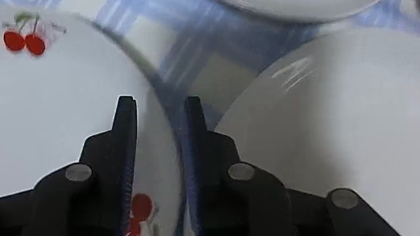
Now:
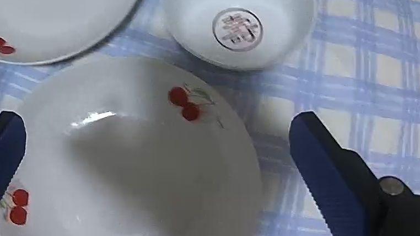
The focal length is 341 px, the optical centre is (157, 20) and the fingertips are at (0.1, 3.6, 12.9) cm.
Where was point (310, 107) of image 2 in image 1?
out of view
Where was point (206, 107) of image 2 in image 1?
out of view
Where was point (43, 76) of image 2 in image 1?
[274, 37]
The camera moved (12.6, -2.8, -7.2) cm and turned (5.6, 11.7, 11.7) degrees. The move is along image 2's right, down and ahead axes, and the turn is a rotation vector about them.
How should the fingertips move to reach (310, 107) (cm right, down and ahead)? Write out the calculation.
In image 1: out of view, so can't triangulate
Depth by eye: about 24.1 cm
Right of the camera: about 11.9 cm
Down from the camera: about 6.8 cm
Offset = (right, down, depth) - fingertips = (11.9, 6.8, 24.1) - (0.1, 3.6, 12.9) = (11.8, 3.2, 11.2) cm
Would closing now pinch that exact spot? no
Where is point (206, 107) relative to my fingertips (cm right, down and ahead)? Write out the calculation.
In image 1: out of view, so can't triangulate
Depth by eye: about 23.4 cm
Right of the camera: about 3.5 cm
Down from the camera: about 6.2 cm
Offset = (right, down, depth) - fingertips = (3.5, 6.2, 23.4) - (0.1, 3.6, 12.9) = (3.4, 2.6, 10.5) cm
Would closing now pinch that exact spot? no
